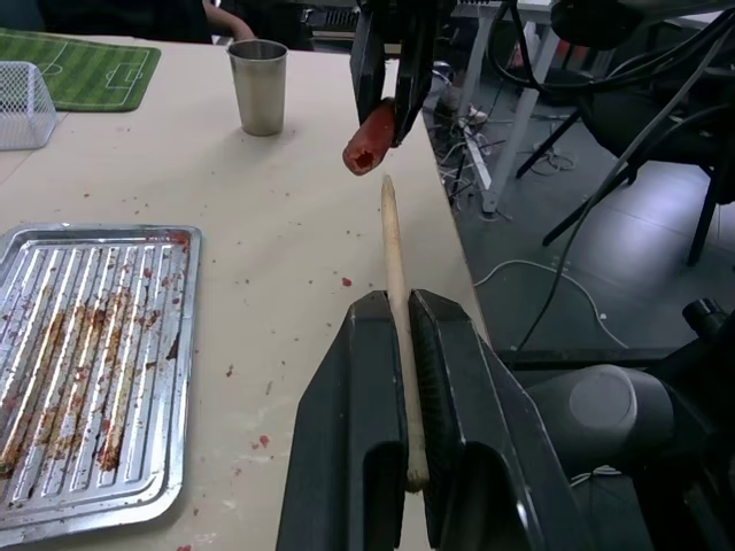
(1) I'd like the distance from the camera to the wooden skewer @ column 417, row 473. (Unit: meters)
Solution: roughly 0.067 meters
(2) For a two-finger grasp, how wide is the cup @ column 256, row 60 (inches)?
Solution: roughly 2.1 inches
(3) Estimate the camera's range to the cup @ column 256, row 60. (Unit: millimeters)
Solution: roughly 450 millimeters
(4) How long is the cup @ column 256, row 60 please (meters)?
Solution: roughly 0.102 meters
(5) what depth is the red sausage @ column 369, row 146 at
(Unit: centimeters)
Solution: roughly 18.9 centimeters
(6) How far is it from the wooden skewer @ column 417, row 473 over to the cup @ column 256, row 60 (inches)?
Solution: roughly 18.5 inches
